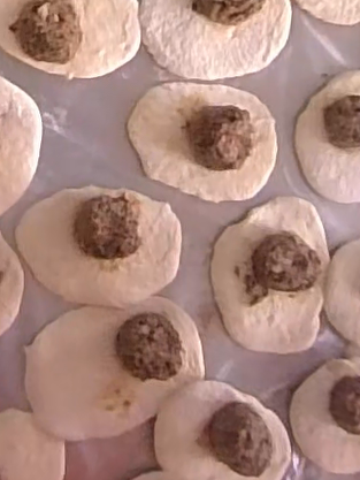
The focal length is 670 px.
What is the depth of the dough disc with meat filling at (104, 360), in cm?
43.0
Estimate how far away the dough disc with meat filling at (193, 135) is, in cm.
43.9
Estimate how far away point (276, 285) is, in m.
0.440
